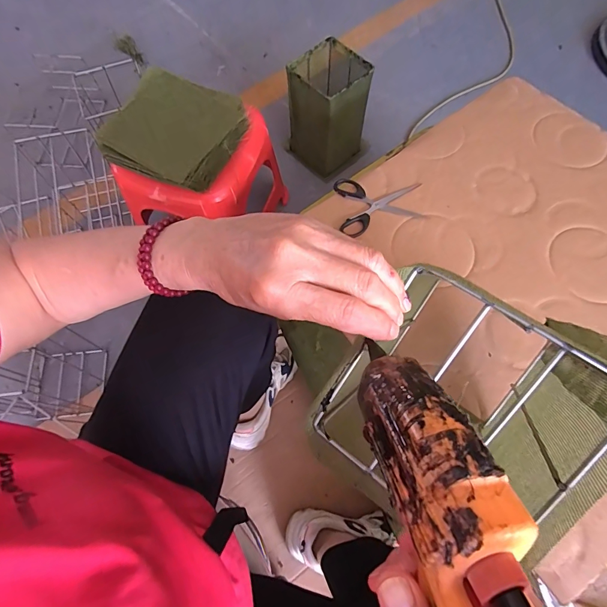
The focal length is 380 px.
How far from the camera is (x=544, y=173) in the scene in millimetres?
600

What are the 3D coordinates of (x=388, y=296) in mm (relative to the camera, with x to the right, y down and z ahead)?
(48, -4, 214)

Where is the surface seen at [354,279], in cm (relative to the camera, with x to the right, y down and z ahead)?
(2.7, -1.3, 20.0)

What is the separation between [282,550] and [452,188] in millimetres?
708

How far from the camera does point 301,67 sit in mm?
859

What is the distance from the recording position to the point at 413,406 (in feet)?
0.581

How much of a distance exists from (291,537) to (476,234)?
1.986 ft

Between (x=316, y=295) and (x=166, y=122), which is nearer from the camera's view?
(x=316, y=295)

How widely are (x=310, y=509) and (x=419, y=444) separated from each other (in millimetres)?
646

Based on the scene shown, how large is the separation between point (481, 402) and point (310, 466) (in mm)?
393

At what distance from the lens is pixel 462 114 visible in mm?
650

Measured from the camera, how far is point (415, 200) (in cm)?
58.4

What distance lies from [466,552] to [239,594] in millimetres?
330

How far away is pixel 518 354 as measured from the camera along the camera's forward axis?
1.609 feet

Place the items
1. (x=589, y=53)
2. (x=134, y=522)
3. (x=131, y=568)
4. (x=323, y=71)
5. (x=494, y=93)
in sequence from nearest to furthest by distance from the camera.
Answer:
1. (x=131, y=568)
2. (x=134, y=522)
3. (x=494, y=93)
4. (x=323, y=71)
5. (x=589, y=53)

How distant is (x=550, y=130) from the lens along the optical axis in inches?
24.93

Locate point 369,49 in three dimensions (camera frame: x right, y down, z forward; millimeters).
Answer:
(210, -810, 1205)

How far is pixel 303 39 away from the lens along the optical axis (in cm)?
125.1

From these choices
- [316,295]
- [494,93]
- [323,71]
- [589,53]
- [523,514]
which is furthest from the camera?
[589,53]

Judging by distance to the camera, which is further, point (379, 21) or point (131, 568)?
point (379, 21)

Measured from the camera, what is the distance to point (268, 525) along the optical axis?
0.724 m

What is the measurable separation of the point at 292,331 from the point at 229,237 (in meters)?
0.411
